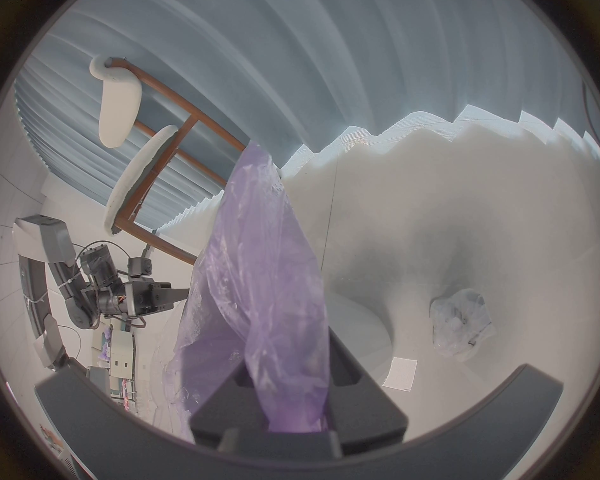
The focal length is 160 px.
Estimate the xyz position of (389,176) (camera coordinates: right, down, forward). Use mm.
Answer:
(227, -161, 370)

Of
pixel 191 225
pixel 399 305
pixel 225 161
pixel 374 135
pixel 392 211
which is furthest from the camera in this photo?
pixel 191 225

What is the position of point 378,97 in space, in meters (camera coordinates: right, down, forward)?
(0.213, -0.386, 0.332)

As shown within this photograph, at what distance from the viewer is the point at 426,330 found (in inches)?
8.45

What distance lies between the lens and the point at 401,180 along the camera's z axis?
34.7 cm

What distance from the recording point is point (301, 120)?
43.5 cm

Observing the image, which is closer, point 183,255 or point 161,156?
point 161,156

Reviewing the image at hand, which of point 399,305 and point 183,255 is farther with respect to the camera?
point 183,255

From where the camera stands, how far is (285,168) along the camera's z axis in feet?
2.094

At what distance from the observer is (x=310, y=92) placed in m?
0.378

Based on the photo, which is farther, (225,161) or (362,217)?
(225,161)

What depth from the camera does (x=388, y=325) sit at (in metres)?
0.258

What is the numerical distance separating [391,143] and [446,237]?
0.306m

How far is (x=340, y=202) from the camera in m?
0.431

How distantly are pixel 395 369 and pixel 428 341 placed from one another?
7.1 centimetres

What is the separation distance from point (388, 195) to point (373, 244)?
12.7 cm

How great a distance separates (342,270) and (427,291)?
0.176m

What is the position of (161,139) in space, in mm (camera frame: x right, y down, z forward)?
(-357, -260, 303)

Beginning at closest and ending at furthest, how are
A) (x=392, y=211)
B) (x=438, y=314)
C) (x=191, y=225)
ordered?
(x=438, y=314) → (x=392, y=211) → (x=191, y=225)

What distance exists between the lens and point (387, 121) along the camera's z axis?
39.5 cm

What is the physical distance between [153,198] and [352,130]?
5.557 feet

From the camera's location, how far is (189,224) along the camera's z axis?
1.129m

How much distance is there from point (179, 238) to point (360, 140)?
56.59 inches
